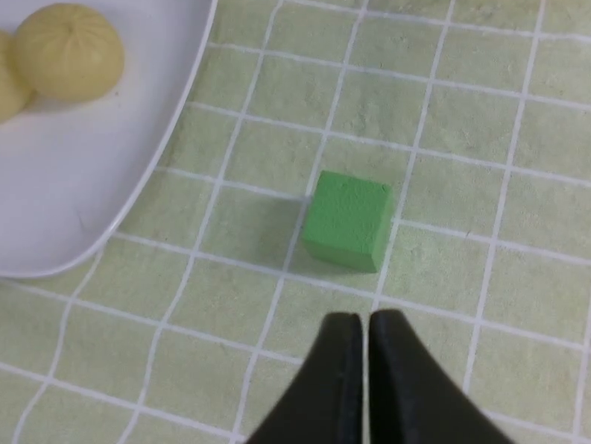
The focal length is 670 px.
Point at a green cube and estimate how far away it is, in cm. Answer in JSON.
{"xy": [344, 237], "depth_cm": 30.4}
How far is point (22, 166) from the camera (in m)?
0.374
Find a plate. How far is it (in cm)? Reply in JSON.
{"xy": [0, 200], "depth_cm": 36.8}
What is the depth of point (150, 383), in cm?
32.6
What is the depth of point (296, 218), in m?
0.348
